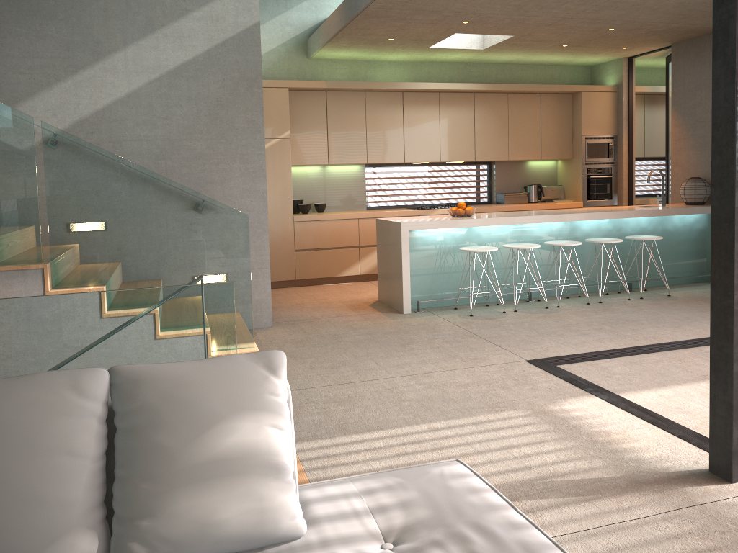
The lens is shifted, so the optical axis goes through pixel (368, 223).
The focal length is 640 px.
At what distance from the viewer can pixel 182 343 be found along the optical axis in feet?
7.50

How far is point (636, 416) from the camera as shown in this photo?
3.47 metres

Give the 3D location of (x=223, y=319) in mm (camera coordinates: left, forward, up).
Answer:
(530, 2325, -352)

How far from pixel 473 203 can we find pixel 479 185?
29cm

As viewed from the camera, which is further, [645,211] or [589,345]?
[645,211]

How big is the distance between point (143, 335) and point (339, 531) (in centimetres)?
99

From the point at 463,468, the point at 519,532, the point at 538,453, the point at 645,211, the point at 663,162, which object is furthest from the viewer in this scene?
the point at 663,162

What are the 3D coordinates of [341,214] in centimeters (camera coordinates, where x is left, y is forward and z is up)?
(34, 810, 11)

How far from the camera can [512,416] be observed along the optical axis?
3526mm

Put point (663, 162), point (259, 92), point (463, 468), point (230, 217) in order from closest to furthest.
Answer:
point (463, 468), point (230, 217), point (259, 92), point (663, 162)

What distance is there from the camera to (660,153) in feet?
32.1

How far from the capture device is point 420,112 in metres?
8.59

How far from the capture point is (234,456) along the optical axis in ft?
5.33

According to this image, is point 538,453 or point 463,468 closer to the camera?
point 463,468

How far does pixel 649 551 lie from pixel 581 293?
500 centimetres

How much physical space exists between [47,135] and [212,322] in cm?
244

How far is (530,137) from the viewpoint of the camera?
9.10 meters

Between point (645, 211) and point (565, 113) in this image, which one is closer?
point (645, 211)

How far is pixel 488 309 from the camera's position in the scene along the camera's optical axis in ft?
20.7

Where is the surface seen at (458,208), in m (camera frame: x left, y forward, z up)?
(-0.95, 6.83, 0.16)

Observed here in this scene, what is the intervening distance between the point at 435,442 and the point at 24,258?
9.16ft

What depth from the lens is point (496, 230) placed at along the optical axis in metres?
6.68

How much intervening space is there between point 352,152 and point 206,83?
9.98 feet
